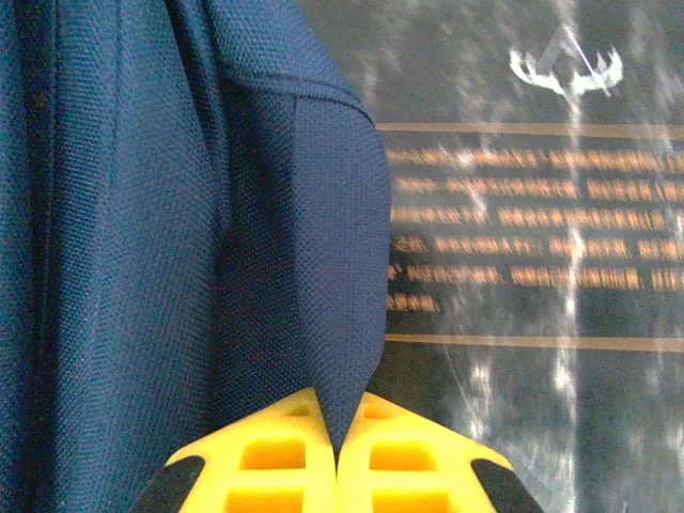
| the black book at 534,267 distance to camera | 11.8 centimetres. |
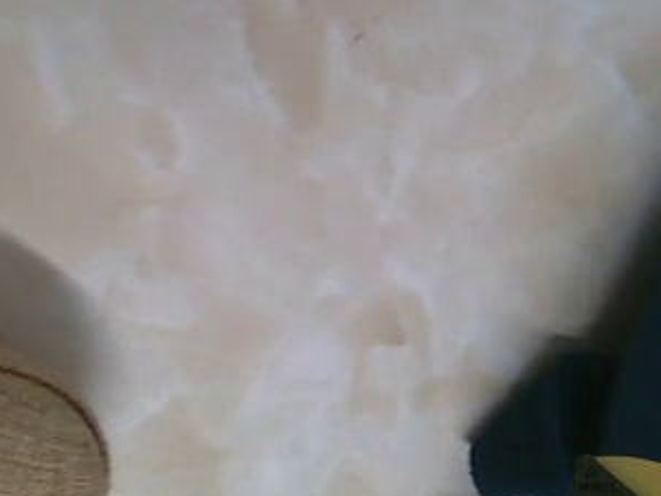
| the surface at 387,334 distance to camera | 19.7 centimetres. |
